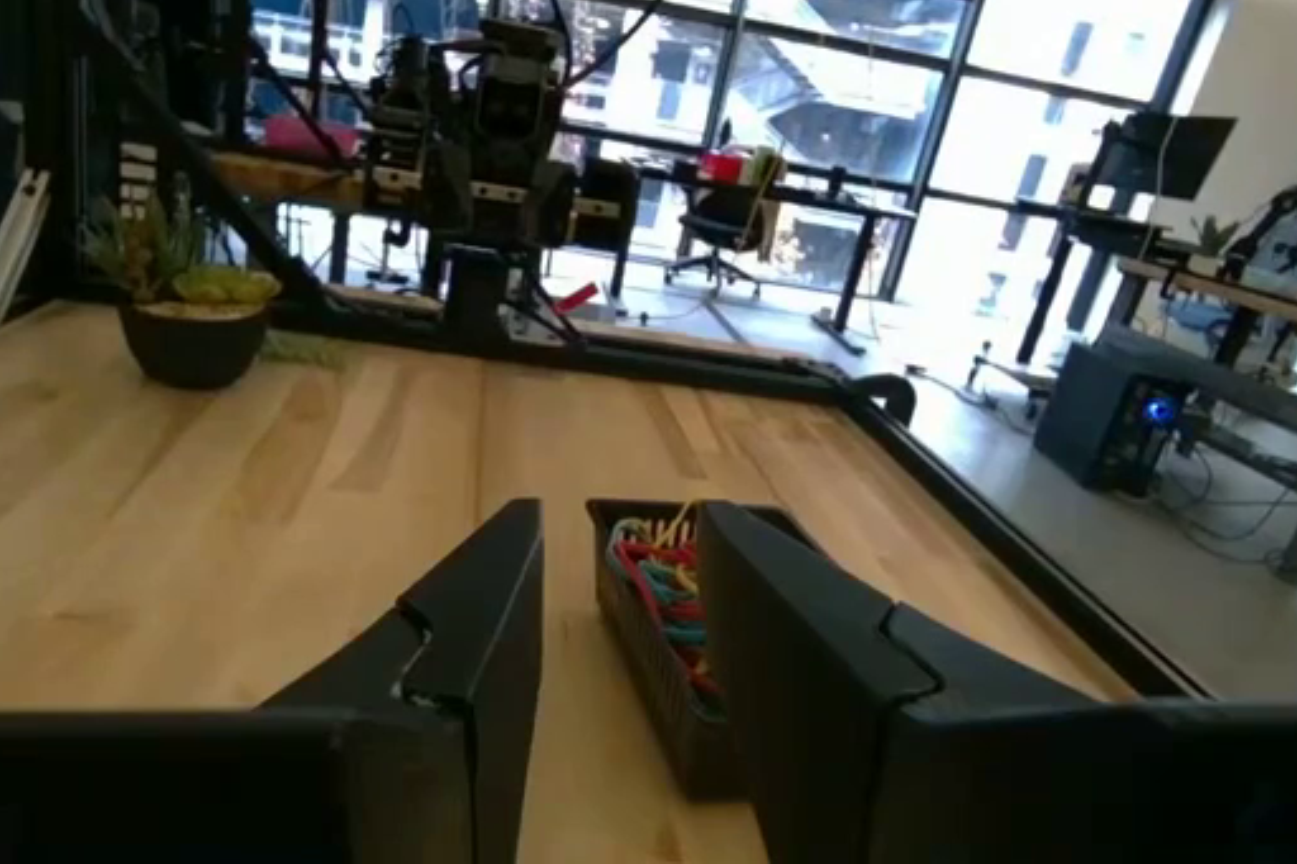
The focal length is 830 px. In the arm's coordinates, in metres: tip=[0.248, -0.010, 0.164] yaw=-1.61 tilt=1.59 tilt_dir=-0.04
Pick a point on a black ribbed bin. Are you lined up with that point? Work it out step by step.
Black ribbed bin: at (692, 733)
Where the gripper would land if lowered straight down: below the image
Gap right in the image ≈ 0.057 m
Gap up in the image ≈ 0.145 m
Image right, in the arm's axes = (cos(yaw), sin(yaw)) = (cos(-1.61), sin(-1.61)) = (-0.039, -0.999)
Image up, in the arm's axes = (-sin(yaw), cos(yaw)) = (0.999, -0.039)
Move = gap right × image right + gap up × image up = 0.057 × (-0.039, -0.999) + 0.145 × (0.999, -0.039) = (0.143, -0.063) m
New position = tip + move = (0.248, -0.010) + (0.143, -0.063) = (0.391, -0.073) m
Distance to move = √(0.143² + (-0.063)²) = 0.156 m
Lined up (within 0.02 m)? 0.156 ≥ 0.02, so no
